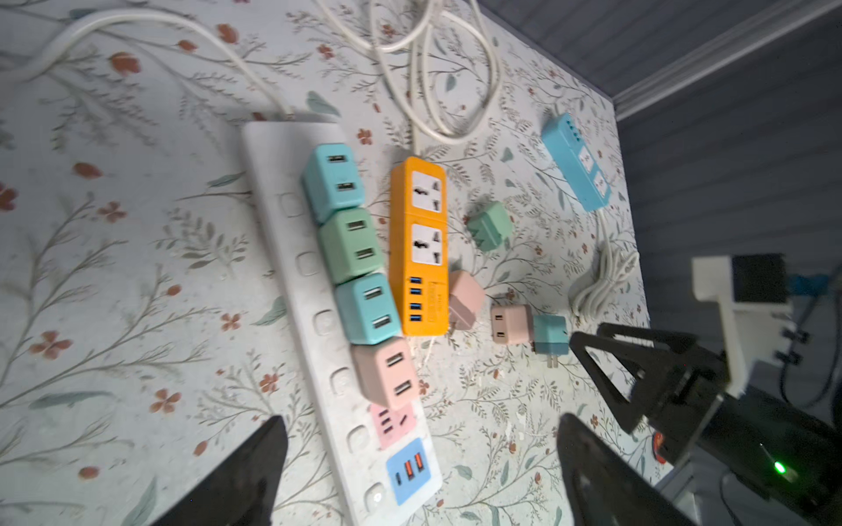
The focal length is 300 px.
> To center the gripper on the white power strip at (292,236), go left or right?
left
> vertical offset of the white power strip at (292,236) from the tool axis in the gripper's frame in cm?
up: 0.8cm
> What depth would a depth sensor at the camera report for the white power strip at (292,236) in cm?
~21.0cm
